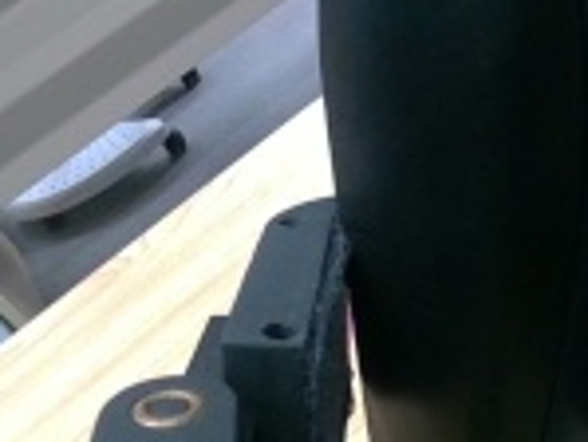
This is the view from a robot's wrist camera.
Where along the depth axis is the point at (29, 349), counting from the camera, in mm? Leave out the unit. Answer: 540
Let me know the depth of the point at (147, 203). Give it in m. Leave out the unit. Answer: 1.945
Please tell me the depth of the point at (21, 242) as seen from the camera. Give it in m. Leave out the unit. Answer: 2.093
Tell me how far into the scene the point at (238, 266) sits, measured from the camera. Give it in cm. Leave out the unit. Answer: 49.3
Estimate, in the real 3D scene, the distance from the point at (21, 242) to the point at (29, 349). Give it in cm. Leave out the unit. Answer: 162.3
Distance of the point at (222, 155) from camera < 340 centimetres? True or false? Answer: true
